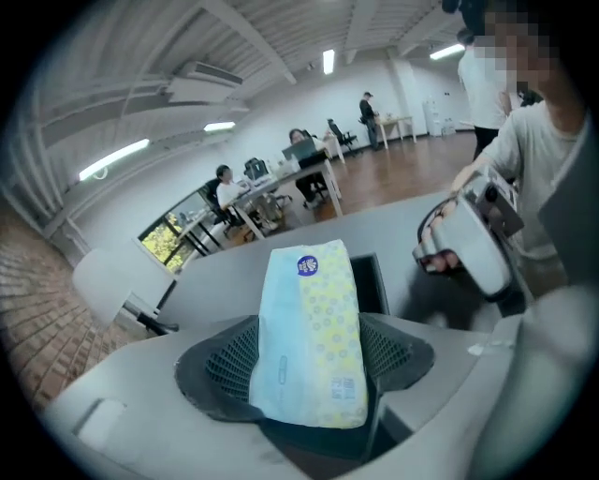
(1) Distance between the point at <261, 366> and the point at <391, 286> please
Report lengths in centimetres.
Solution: roughly 23.6 centimetres
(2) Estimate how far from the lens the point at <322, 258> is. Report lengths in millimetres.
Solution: Depth: 131 millimetres.
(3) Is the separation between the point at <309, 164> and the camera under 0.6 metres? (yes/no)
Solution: no
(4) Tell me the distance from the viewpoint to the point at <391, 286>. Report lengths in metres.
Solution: That's 0.222 metres.
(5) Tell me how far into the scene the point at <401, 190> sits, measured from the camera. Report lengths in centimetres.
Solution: About 161.4 centimetres.
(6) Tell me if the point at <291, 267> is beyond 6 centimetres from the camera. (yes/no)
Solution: yes
